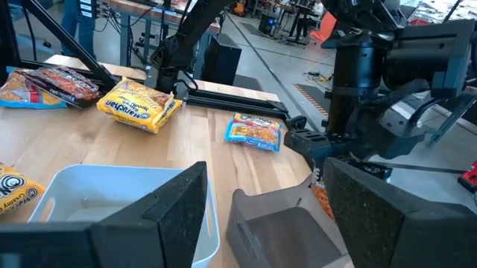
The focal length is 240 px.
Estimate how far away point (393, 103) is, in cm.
27.3
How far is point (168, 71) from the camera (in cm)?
64.6
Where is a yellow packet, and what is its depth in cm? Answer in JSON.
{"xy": [135, 104], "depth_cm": 50.9}
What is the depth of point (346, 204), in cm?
8.4
